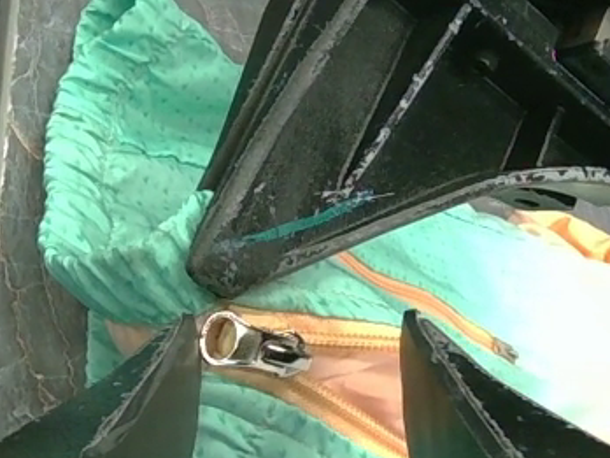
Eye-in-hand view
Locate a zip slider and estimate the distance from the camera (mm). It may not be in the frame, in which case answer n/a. (249,343), 157 mm
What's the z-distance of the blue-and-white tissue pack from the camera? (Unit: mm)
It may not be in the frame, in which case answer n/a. n/a
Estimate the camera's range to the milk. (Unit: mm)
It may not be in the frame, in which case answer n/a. n/a
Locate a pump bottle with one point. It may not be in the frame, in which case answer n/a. n/a
